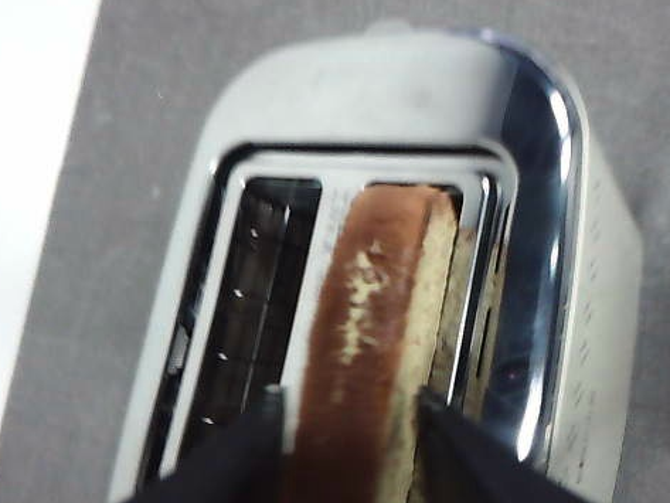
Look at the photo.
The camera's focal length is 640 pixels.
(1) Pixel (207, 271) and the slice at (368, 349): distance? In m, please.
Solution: 0.155 m
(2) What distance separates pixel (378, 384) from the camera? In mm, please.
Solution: 113 mm
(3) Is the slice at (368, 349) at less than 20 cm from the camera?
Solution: yes
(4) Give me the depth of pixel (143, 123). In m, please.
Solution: 0.566 m
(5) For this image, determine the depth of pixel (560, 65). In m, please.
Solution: 0.388 m
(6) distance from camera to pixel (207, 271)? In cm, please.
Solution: 25.9 cm
